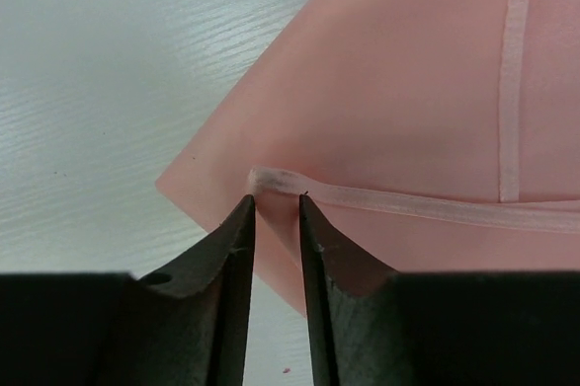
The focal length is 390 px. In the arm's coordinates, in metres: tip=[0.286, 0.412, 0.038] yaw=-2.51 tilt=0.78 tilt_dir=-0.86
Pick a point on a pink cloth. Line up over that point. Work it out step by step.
Pink cloth: at (426, 97)
Where the gripper would land: (279, 194)
Error right in the image ≈ 0.062 m
Error up in the image ≈ 0.042 m
Image right, in the arm's axes = (cos(yaw), sin(yaw)) = (cos(-2.51), sin(-2.51)) = (-0.807, -0.590)
Image up, in the arm's axes = (-sin(yaw), cos(yaw)) = (0.590, -0.807)
Move = error right × image right + error up × image up = 0.062 × (-0.807, -0.590) + 0.042 × (0.590, -0.807) = (-0.025, -0.070) m
Target = tip + move = (0.286, 0.412) + (-0.025, -0.070) = (0.261, 0.342) m
Length of the move = √((-0.025)² + (-0.070)²) = 0.074 m
Lined up before moving (within 0.02 m)? 0.074 ≥ 0.02, so no
